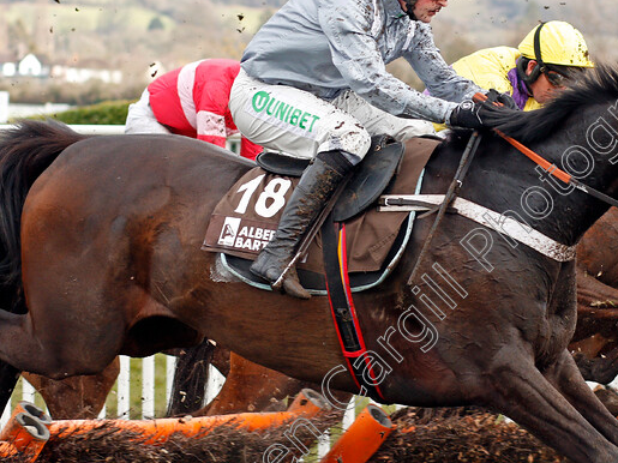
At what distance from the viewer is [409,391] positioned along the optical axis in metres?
7.54

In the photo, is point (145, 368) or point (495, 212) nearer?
point (495, 212)

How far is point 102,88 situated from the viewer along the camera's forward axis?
2625 inches

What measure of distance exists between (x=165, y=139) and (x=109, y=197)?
48cm

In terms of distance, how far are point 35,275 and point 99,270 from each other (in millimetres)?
282

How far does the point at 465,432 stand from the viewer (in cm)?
891

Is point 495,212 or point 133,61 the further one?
point 133,61

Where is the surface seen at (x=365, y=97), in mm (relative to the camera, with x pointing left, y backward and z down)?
(-194, -7862, -459)

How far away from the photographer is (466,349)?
724cm

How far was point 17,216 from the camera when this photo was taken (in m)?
8.89

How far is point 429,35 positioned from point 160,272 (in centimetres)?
150

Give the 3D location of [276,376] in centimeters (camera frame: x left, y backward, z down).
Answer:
(15, -1043, 66)

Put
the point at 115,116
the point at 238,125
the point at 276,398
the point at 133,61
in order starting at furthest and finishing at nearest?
the point at 133,61 → the point at 115,116 → the point at 276,398 → the point at 238,125

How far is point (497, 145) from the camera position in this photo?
7.69 metres

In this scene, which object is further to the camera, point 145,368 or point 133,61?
point 133,61

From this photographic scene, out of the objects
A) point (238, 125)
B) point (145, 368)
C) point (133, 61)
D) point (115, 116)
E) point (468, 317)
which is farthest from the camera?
point (133, 61)

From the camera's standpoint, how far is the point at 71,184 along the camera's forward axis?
8.52m

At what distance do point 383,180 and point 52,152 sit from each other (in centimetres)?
199

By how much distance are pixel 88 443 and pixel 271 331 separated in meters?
0.90

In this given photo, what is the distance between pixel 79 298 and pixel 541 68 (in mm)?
3137

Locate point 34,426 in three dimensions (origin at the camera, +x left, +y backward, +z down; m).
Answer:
(0.84, -6.97, 0.59)

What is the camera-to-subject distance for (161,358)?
844 inches

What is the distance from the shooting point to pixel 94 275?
327 inches
